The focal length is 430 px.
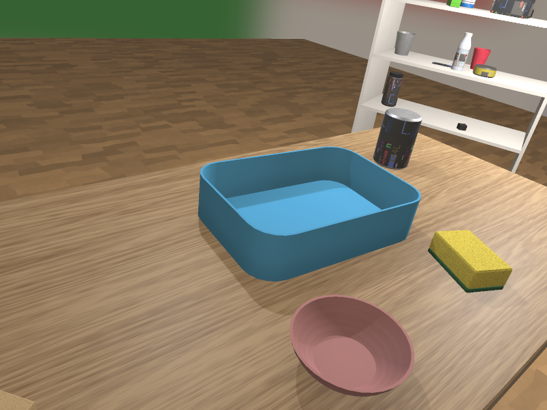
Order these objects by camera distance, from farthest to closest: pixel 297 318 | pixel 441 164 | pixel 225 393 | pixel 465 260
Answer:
1. pixel 441 164
2. pixel 465 260
3. pixel 297 318
4. pixel 225 393

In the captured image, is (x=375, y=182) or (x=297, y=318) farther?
(x=375, y=182)

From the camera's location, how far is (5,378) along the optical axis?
37.4cm

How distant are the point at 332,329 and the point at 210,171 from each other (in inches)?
11.91

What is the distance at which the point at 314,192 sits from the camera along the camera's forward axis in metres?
0.75

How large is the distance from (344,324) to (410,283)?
0.14 meters

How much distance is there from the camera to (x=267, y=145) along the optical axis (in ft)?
8.64

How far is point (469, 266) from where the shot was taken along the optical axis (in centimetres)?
55.8

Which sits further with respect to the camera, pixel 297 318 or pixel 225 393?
pixel 297 318

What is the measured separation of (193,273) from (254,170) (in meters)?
0.23

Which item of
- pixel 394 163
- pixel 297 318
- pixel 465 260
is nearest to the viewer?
pixel 297 318

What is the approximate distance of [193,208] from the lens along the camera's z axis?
2.157ft

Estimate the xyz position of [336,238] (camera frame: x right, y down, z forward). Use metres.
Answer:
(0.082, 0.044, 0.556)

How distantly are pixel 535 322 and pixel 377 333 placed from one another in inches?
8.87

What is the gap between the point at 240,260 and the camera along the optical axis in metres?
0.55

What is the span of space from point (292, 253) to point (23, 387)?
0.30 meters

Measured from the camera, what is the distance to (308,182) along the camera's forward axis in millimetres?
779

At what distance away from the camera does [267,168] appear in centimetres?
70.8

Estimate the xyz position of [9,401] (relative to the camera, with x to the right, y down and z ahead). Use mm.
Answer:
(-177, 132, 290)

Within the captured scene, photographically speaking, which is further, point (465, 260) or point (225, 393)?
point (465, 260)

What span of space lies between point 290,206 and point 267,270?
192 millimetres

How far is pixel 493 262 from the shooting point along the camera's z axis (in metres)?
0.57

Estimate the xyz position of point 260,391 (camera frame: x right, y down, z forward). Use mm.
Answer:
(-12, 172, 396)
